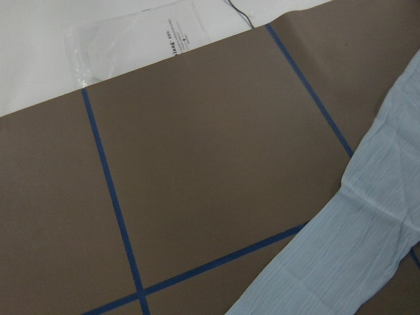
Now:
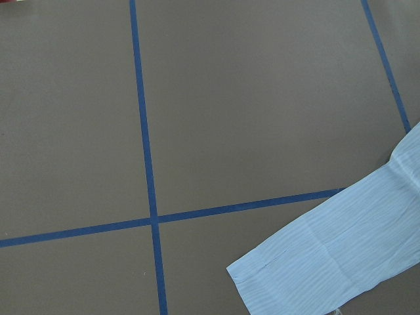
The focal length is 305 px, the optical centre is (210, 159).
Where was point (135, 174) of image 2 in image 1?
[115, 254]
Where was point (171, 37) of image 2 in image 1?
[126, 120]
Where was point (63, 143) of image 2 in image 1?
[45, 240]
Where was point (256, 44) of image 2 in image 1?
[202, 110]
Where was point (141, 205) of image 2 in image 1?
[126, 283]
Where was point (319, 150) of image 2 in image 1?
[277, 192]
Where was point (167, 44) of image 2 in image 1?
[124, 128]
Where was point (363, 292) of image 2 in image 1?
out of view
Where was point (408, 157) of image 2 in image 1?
[357, 179]
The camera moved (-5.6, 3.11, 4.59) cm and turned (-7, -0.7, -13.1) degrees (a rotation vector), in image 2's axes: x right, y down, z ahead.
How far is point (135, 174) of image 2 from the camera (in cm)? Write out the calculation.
Match in image 1: (115, 254)
Lens distortion: small
Without the rotation = (115, 254) rotated by (7, 0.7, 13.1) degrees = (107, 192)
Disparity in x = 107 - 135 = -28 px
Pixels from centre = 107 - 210 = -103 px
Depth = (focal length × move right - pixels from centre × move ahead) / disparity = (305 × (-5.6) - (-103) × 4.59) / (-28) = (-1708 - (-472.77)) / (-28) = -1235.23 / (-28) = 44.1 cm
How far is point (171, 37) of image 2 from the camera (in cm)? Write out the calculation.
Match in image 1: (126, 120)
Lens distortion: small
Without the rotation = (126, 120) rotated by (7, 0.7, 13.1) degrees = (143, 64)
Disparity in x = 143 - 171 = -28 px
Pixels from centre = 143 - 210 = -67 px
Depth = (focal length × move right - pixels from centre × move ahead) / disparity = (305 × (-5.6) - (-67) × 4.59) / (-28) = (-1708 - (-307.53)) / (-28) = -1400.47 / (-28) = 50.0 cm
